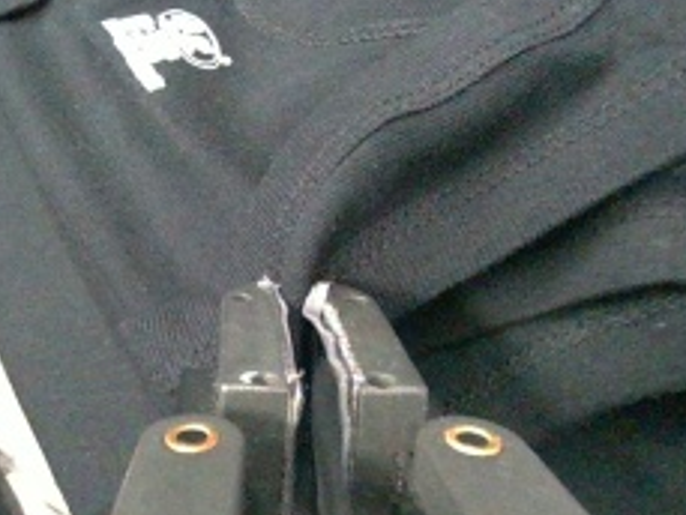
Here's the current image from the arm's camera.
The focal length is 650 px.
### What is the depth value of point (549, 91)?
9.8 cm

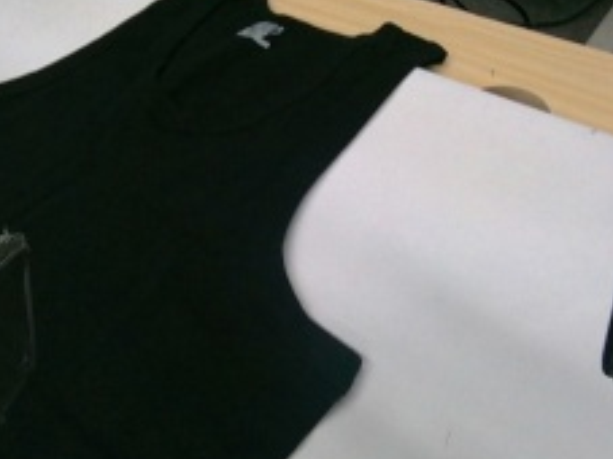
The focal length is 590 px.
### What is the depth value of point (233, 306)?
26.3 cm

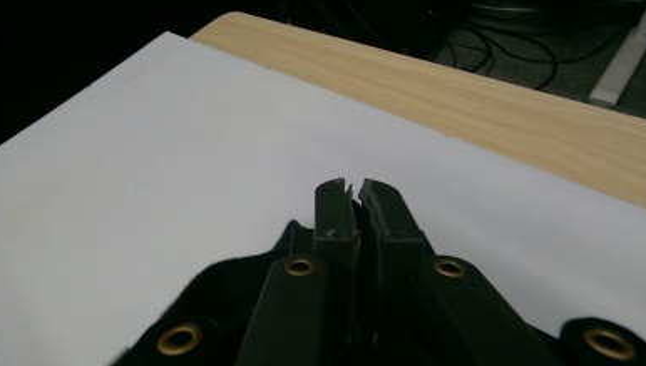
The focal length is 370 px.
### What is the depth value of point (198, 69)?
40.3 cm

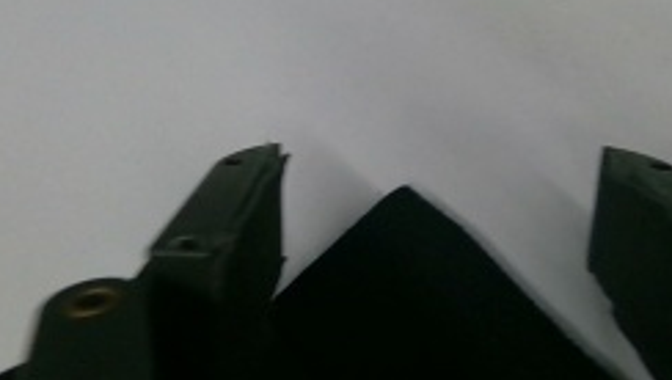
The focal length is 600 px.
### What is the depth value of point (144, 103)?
13.7 cm

